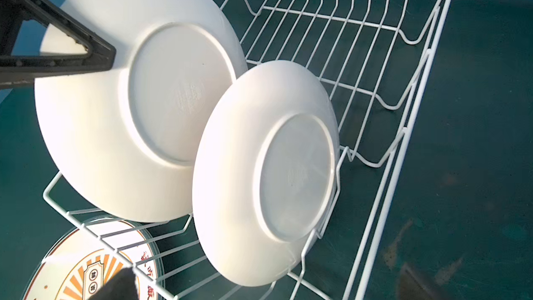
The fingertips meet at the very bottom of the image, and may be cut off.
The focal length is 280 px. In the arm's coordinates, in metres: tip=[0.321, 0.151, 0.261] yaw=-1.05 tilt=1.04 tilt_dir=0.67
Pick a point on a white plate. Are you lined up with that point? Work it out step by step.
White plate: pixel (122, 120)
Where the gripper would land, going straight down: (317, 296)
Gap right in the picture ≈ -0.108 m
Gap up in the picture ≈ 0.097 m
Picture right, in the arm's axes = (cos(yaw), sin(yaw)) = (cos(-1.05), sin(-1.05)) = (0.498, -0.867)
Picture up, in the arm's axes = (-sin(yaw), cos(yaw)) = (0.867, 0.498)
Move = gap right × picture right + gap up × picture up = -0.108 × (0.498, -0.867) + 0.097 × (0.867, 0.498) = (0.030, 0.142) m
Target = tip + move = (0.321, 0.151) + (0.030, 0.142) = (0.351, 0.293) m
Length of the move = √(0.030² + 0.142²) = 0.145 m
Lined up (within 0.02 m)? 0.145 ≥ 0.02, so no
